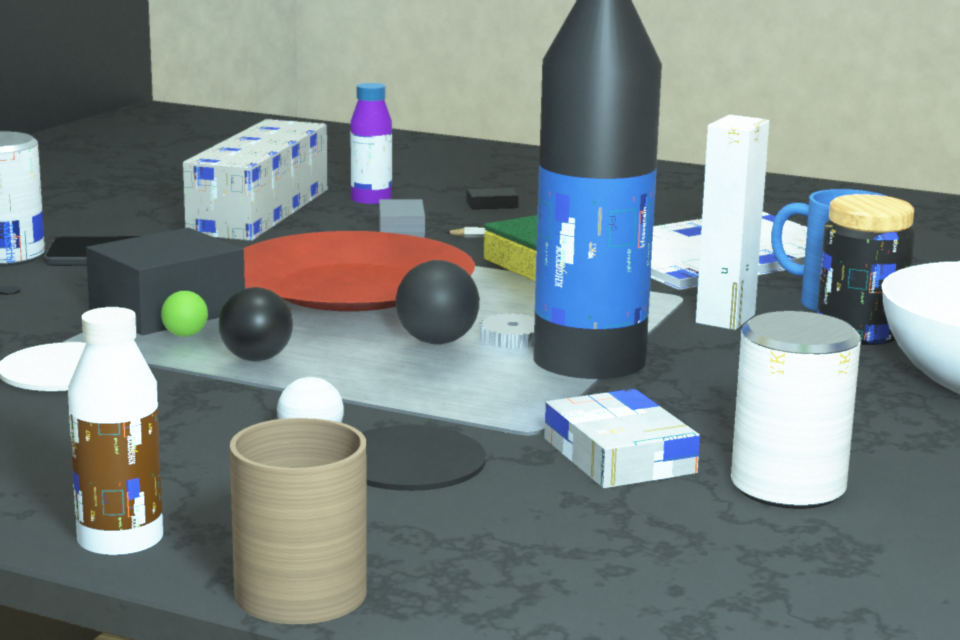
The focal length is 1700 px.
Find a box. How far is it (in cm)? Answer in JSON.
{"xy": [621, 438], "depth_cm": 110.8}
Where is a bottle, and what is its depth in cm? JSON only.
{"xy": [371, 146], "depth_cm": 175.8}
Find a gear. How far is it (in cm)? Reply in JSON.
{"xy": [508, 330], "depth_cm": 135.3}
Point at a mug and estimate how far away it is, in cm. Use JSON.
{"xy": [299, 519], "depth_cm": 90.4}
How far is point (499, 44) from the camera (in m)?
4.457
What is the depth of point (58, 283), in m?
1.495
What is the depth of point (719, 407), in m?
1.242
